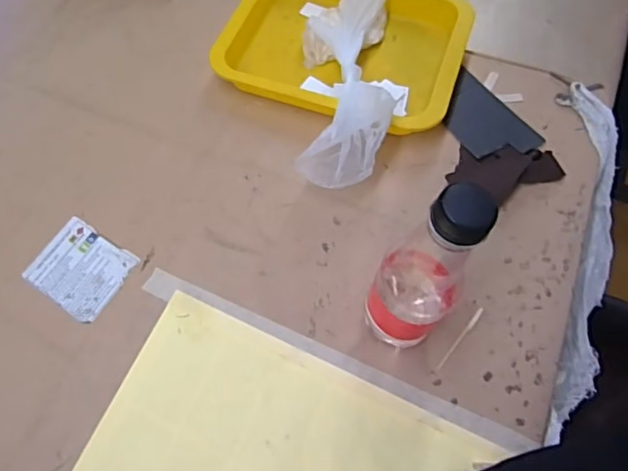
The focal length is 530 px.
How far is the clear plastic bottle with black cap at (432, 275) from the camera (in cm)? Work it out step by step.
Opposite edges: (470, 182), (387, 344)
Actual span ≈ 12.4 cm
Span in pixels = √((470 - 387)² + (344 - 182)²) = 182 px
Depth = focal length × actual span / span in pixels = 530 × 12.4 / 182 = 36.1 cm
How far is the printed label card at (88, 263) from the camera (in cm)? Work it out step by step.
Opposite edges: (105, 238), (55, 304)
Actual span ≈ 8.0 cm
Span in pixels = √((105 - 55)² + (304 - 238)²) = 83 px
Depth = focal length × actual span / span in pixels = 530 × 8.0 / 83 = 51.1 cm
